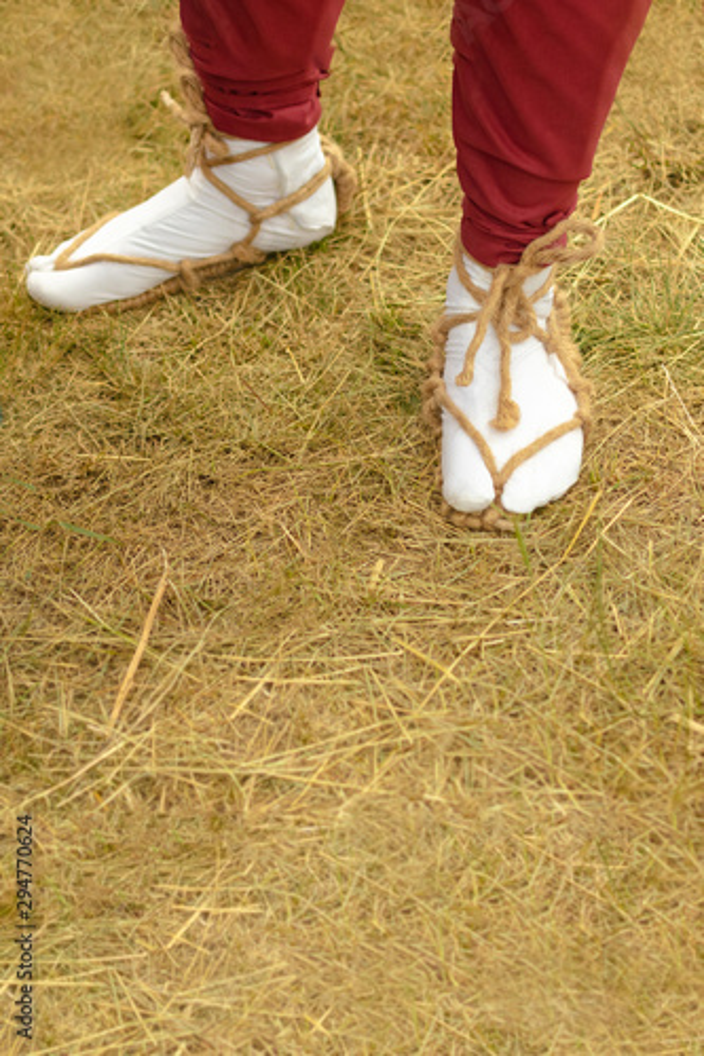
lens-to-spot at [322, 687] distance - 36.0 inches
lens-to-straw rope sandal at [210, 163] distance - 41.8 inches
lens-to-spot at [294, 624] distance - 36.9 inches
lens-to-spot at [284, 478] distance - 39.8 inches
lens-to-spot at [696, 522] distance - 38.4 inches
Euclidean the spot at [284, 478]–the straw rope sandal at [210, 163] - 9.3 inches
